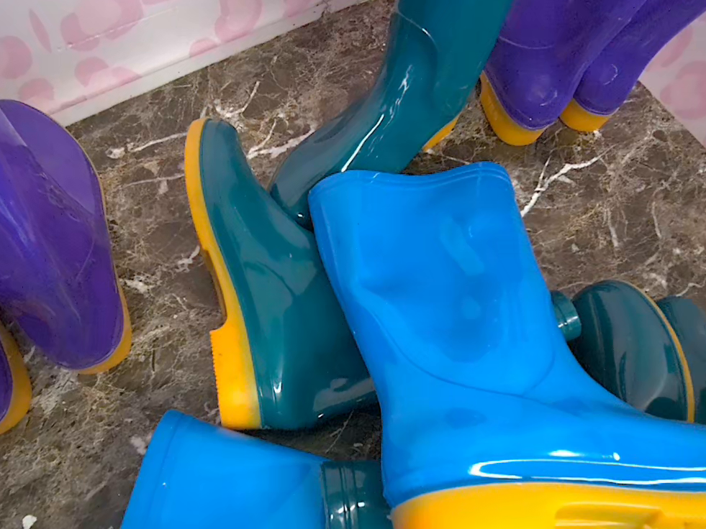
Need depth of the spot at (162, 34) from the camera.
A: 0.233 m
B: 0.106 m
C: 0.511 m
C: 0.511 m
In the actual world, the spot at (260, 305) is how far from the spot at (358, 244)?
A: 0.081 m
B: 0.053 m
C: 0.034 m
A: 0.081 m
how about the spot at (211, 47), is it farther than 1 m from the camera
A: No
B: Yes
A: No
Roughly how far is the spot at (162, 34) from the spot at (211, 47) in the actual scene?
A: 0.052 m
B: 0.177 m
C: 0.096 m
A: 0.052 m
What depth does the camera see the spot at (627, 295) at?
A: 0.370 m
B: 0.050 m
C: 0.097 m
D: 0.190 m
A: 0.370 m
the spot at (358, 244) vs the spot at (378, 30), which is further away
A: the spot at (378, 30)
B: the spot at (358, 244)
A: the spot at (378, 30)
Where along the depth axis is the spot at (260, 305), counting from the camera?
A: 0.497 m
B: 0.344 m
B: 0.344 m
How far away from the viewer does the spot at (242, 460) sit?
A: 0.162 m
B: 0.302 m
B: 0.302 m
